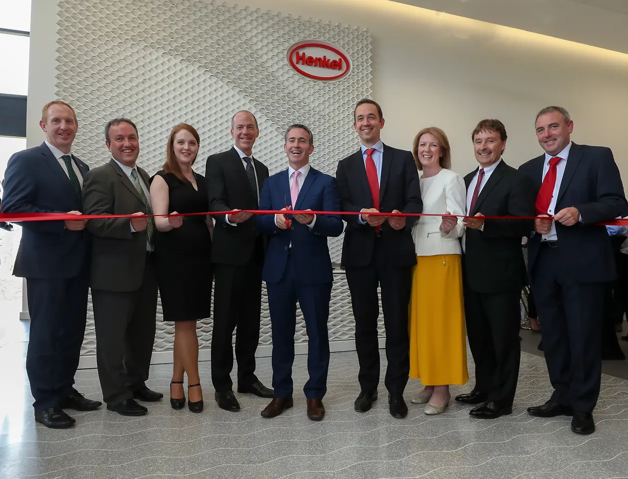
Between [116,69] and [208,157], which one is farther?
[116,69]

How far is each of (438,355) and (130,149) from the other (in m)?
2.58

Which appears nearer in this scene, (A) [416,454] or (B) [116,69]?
(A) [416,454]

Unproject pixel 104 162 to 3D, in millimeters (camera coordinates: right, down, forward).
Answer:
(-2227, -816, 5160)

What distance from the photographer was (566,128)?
10.6 ft

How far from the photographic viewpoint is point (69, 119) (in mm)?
3314

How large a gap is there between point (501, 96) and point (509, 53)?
0.70 metres

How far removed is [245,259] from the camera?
3424 mm

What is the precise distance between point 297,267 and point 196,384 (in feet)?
3.67

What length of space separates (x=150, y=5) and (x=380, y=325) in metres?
4.50

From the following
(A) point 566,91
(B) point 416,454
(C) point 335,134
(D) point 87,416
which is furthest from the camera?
(A) point 566,91

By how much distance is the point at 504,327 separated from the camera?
127 inches

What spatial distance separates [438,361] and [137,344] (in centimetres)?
219

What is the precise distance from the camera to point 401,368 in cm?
332

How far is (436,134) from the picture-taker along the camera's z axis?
3.46m

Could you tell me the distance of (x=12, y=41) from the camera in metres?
6.64

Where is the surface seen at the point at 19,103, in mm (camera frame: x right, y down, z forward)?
(-4041, -1873, 6648)

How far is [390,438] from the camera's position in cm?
289

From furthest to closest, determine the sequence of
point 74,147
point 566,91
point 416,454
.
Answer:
point 566,91 → point 74,147 → point 416,454

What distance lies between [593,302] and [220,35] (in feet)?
15.5

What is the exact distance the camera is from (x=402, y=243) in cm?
326

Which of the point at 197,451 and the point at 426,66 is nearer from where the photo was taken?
the point at 197,451

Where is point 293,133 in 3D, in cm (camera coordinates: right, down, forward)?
(-14, -71, 326)
